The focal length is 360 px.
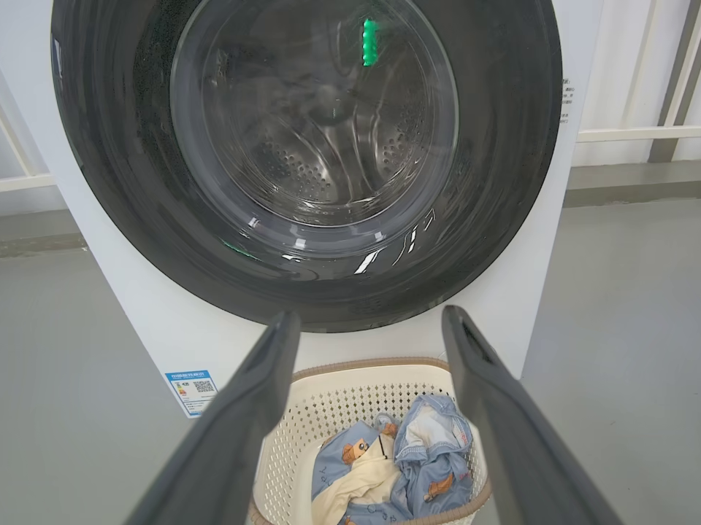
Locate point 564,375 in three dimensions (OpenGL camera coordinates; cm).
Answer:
(37.5, -20.1, -60.5)

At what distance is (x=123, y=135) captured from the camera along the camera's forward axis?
0.353 metres

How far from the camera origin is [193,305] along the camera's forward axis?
47.8cm

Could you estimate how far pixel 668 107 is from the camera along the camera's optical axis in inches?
44.35

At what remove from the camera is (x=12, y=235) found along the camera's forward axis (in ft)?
4.050

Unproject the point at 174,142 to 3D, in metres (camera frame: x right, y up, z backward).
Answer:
(-0.179, 0.123, -0.380)

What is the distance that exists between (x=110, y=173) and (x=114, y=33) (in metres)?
0.123

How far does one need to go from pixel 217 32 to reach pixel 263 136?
11.0cm

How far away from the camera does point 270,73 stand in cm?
37.5

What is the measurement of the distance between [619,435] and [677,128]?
124.9cm

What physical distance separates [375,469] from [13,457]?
0.599m

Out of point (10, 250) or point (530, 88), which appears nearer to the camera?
point (530, 88)

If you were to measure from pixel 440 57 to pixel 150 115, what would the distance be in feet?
0.931

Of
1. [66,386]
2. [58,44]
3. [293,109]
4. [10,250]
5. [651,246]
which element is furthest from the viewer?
[10,250]

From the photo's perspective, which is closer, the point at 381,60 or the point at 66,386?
the point at 381,60

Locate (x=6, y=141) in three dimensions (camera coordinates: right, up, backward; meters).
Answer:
(-1.060, 0.376, -1.145)

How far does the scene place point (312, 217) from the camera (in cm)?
46.1

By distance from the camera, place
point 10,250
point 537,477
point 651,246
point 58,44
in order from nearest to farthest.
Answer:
1. point 537,477
2. point 58,44
3. point 651,246
4. point 10,250

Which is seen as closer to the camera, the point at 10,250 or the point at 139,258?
the point at 139,258

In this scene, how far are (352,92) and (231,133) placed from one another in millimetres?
140

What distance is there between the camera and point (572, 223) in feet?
3.561

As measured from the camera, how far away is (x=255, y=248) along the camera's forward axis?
43.2 cm

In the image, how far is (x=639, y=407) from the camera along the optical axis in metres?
0.534
